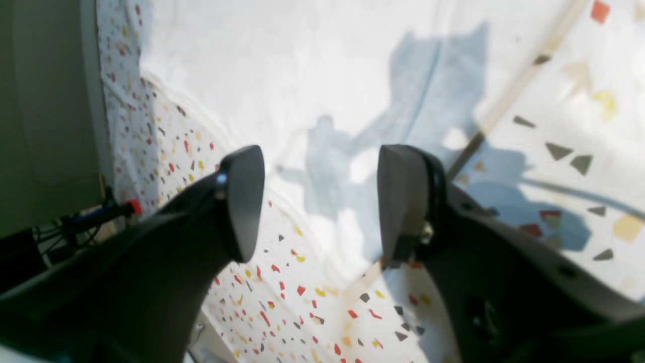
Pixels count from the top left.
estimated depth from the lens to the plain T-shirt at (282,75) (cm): 20.0
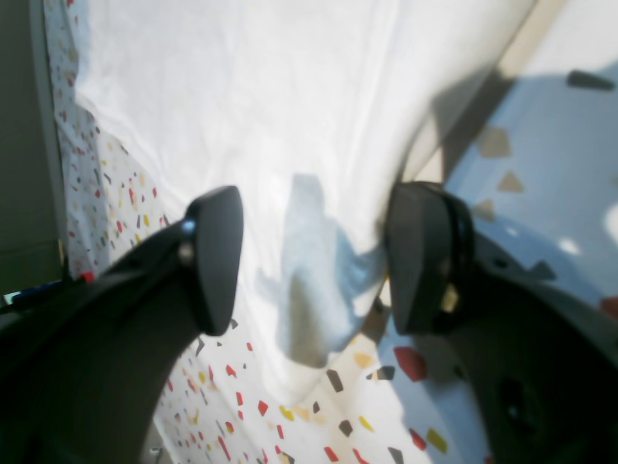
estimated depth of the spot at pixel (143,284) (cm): 7.6
